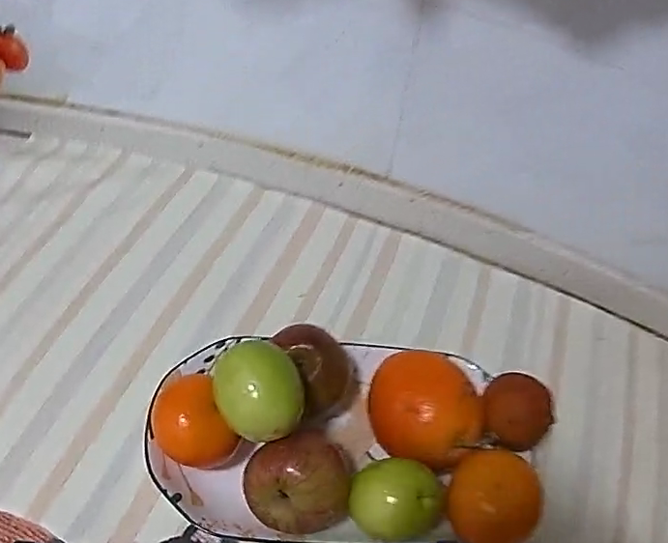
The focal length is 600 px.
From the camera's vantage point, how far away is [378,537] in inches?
13.27

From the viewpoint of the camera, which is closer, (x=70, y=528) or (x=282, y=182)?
(x=70, y=528)

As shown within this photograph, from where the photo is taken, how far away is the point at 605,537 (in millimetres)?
393

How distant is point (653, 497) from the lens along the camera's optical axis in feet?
1.390

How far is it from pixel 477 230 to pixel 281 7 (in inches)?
10.61

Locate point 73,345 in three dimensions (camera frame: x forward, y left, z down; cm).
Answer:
(44.4, 20.8, 5.6)

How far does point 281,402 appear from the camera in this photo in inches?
13.17

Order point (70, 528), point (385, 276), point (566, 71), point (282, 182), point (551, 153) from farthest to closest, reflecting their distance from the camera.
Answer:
point (282, 182)
point (385, 276)
point (551, 153)
point (566, 71)
point (70, 528)

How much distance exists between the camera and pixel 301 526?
329 mm

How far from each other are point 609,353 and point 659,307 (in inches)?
3.17

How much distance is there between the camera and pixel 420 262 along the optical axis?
22.18 inches

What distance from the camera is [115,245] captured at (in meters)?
0.527

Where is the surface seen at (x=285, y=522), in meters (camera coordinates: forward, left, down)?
(0.326, 0.026, 0.146)

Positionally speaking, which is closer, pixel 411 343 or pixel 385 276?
pixel 411 343

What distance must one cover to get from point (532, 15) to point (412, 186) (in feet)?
0.690

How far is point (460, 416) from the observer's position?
0.358 m

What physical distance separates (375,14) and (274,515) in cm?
38.8

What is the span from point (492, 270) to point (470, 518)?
0.294m

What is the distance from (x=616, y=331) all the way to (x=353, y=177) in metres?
0.298

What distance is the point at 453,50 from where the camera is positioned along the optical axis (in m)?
0.464

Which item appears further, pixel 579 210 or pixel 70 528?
pixel 579 210

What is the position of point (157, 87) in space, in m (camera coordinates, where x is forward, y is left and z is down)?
(0.576, 0.173, -0.195)

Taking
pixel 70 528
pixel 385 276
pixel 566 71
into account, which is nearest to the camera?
pixel 70 528
